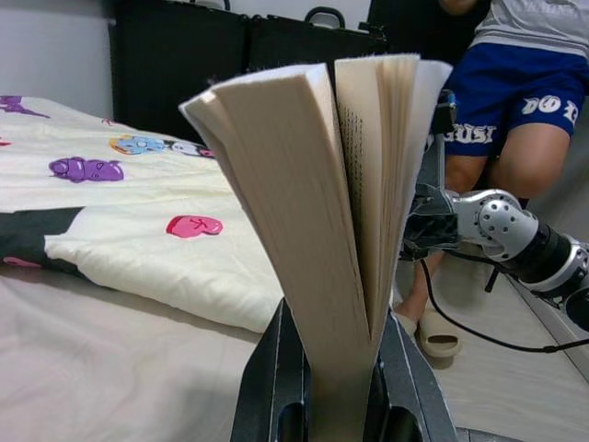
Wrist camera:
**Question:** Tell me the distance from the viewpoint to the surface at (327, 354). (in mm)
**Answer:** 68 mm

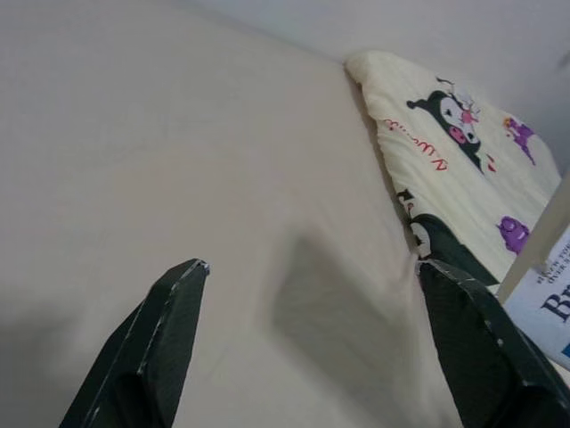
**Question:** Tell me the distance from the viewpoint to the surface at (515, 385). (in mm)
**Answer:** 67 mm

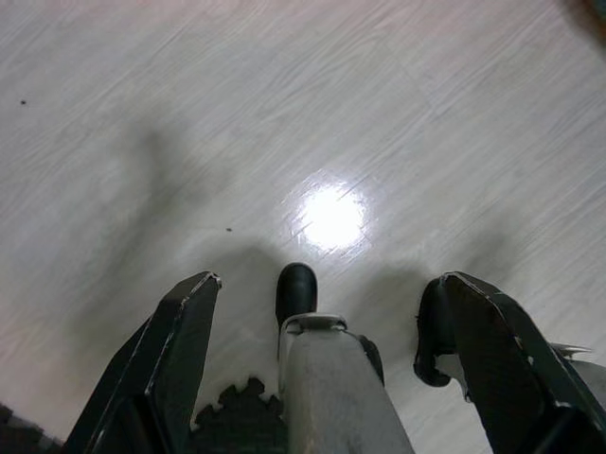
**Question:** Tell me the distance from the viewpoint to the surface at (443, 255). (in mm)
**Answer:** 671 mm

